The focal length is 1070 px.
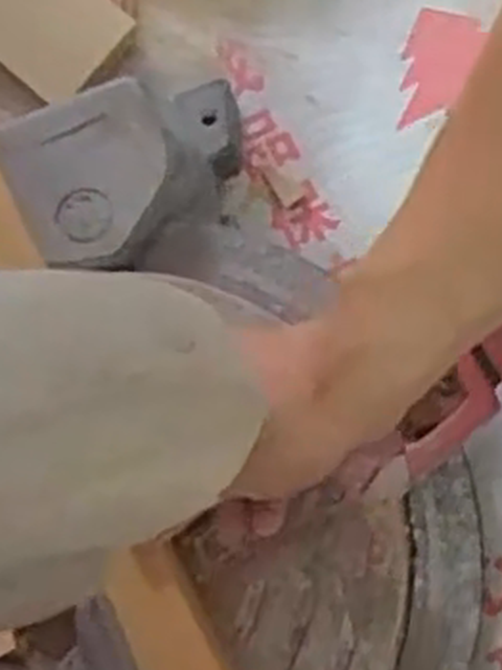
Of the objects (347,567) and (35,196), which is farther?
(35,196)

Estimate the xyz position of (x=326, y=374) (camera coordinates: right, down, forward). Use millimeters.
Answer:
(28, 14, 391)

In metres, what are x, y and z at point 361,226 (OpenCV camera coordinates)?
(0.061, -0.060, 0.594)

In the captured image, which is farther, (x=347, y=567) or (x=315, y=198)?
(x=315, y=198)

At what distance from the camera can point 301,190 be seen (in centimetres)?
60.1

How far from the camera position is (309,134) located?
1.992ft

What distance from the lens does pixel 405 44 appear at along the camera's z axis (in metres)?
0.61

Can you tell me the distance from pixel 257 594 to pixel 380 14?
1.114ft

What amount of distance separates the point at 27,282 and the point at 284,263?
1.101ft

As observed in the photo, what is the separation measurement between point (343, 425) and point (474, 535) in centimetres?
14.0

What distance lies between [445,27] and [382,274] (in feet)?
0.99

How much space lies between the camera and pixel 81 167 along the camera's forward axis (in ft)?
1.77

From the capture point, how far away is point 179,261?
54.0 cm

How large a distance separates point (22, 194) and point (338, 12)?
0.716 feet

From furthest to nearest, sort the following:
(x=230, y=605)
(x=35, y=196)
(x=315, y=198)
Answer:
1. (x=315, y=198)
2. (x=35, y=196)
3. (x=230, y=605)

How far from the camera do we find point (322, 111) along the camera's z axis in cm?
61.1

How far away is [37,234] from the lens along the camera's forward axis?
1.734 ft

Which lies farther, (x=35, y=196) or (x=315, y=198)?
(x=315, y=198)

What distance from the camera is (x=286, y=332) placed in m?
0.43

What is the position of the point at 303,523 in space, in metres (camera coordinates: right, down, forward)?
(0.024, 0.085, 0.490)

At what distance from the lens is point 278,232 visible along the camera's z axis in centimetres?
60.2

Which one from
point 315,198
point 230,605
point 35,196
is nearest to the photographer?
point 230,605

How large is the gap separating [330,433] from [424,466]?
111 millimetres
